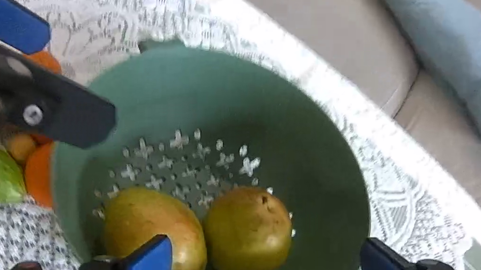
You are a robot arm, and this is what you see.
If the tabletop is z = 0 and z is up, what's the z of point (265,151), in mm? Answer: 26 mm
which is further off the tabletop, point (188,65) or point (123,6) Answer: point (188,65)
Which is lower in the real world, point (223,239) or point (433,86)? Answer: point (433,86)
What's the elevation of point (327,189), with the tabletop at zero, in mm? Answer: 58 mm
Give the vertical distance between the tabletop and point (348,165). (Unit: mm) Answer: 79 mm
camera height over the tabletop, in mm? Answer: 246 mm
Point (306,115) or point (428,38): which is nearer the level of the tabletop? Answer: point (428,38)
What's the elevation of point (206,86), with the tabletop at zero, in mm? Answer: 55 mm
